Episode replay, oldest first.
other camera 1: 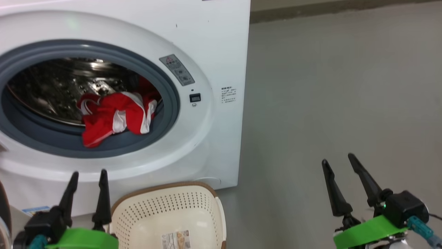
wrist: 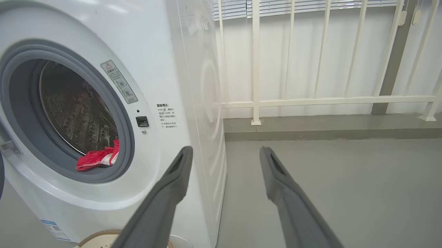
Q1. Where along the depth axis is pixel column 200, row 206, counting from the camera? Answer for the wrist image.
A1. roughly 38.3 centimeters

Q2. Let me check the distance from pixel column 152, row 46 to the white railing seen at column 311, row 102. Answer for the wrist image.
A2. roughly 102.3 centimeters

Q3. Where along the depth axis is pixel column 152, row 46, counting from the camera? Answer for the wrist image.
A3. roughly 25.4 centimeters

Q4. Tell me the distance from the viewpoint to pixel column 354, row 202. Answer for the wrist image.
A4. roughly 60.1 centimeters

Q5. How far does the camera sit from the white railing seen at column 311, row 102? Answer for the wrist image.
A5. roughly 103.6 centimeters

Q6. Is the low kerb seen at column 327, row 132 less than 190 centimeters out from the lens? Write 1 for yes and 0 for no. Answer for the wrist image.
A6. 1

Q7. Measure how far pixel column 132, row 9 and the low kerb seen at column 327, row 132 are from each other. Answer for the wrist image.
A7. roughly 109.8 centimeters

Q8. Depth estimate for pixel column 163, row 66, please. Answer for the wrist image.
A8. roughly 26.4 centimeters

